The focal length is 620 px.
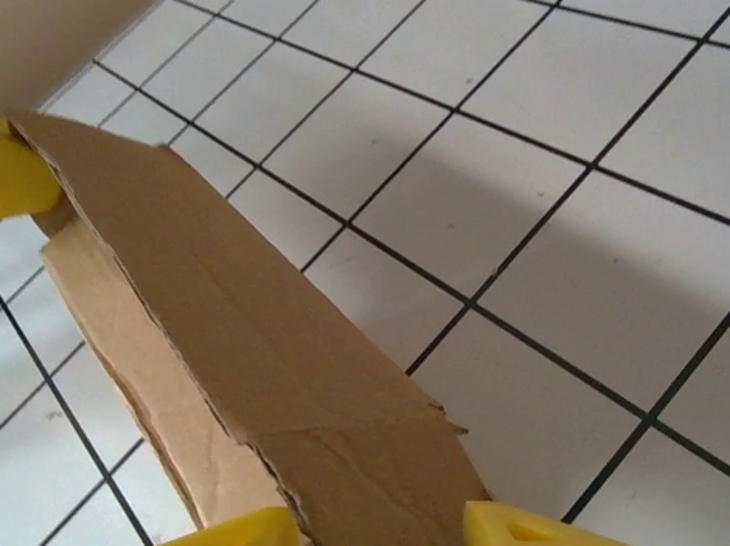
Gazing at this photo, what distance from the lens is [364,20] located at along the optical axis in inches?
18.90

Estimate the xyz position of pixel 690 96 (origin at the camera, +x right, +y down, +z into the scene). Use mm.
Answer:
(172, -93, 329)

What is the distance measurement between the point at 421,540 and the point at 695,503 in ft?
0.617

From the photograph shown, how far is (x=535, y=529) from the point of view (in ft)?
0.254

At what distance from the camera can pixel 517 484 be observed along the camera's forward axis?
25.4cm

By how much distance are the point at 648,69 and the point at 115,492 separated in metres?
0.379

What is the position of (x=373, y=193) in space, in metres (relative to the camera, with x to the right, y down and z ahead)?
(0.005, -0.048, 0.378)

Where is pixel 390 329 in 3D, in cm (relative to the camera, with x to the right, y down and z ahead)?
(1.3, 3.0, 32.0)

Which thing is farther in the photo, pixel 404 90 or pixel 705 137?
pixel 404 90

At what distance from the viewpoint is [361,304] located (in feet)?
1.103

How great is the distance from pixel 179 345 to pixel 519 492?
194mm

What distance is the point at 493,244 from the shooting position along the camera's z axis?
1.066ft

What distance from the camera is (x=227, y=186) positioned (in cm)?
43.5

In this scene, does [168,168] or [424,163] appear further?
[424,163]

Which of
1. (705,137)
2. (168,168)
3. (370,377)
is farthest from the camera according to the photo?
(705,137)

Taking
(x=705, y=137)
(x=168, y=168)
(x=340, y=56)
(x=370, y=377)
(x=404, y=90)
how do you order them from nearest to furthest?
1. (x=370, y=377)
2. (x=168, y=168)
3. (x=705, y=137)
4. (x=404, y=90)
5. (x=340, y=56)

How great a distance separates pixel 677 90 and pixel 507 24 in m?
0.129

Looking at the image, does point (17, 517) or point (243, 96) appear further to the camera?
point (243, 96)

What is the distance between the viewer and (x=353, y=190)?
1.268 ft

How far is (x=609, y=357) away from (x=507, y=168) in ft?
0.421

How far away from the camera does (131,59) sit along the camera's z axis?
0.592 metres

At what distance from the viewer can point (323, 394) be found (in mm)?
110

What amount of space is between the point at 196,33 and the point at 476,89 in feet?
0.997
